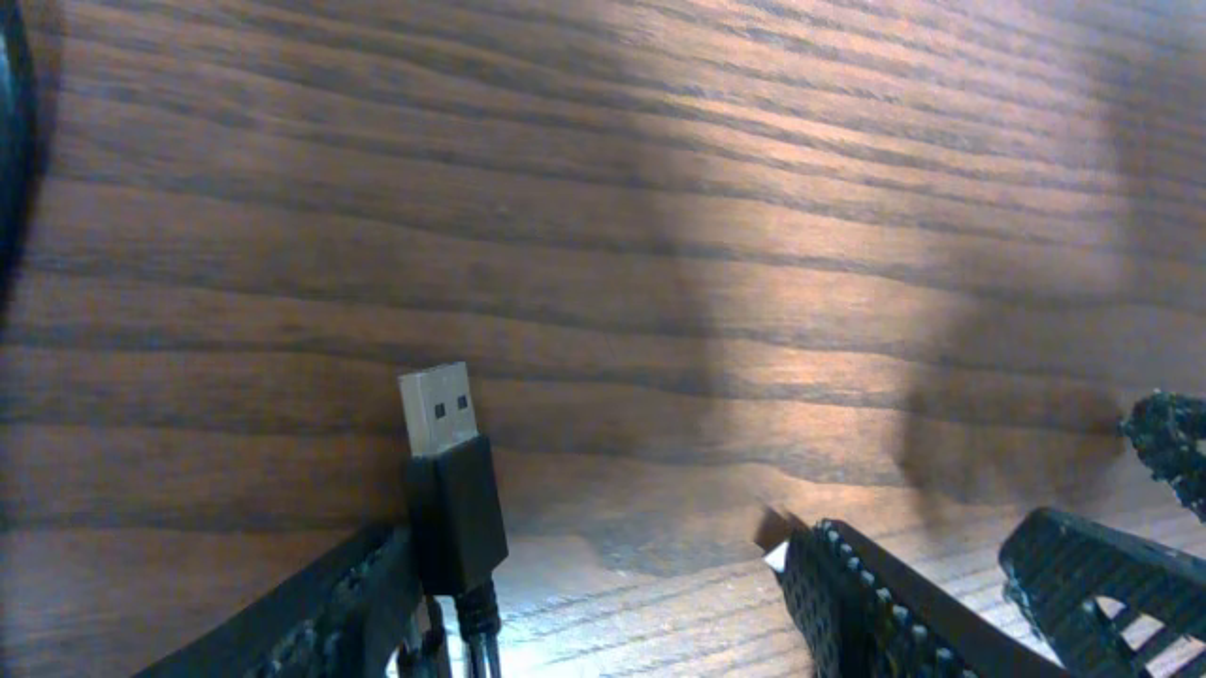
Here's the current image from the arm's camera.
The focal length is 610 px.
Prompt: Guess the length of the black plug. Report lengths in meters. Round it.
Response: 0.03 metres

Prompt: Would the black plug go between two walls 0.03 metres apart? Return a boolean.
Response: true

